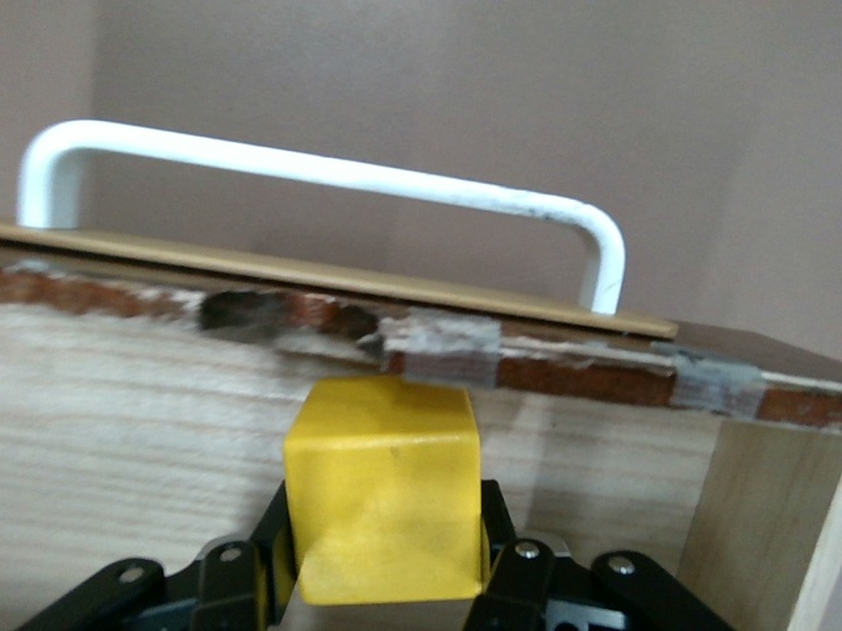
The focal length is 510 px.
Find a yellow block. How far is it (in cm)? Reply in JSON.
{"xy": [382, 450], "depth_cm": 12.3}
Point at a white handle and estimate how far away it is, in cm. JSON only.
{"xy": [54, 158], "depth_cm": 12.9}
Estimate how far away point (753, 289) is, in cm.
29.9
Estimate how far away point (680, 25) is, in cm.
26.3
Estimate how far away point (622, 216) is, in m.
0.29
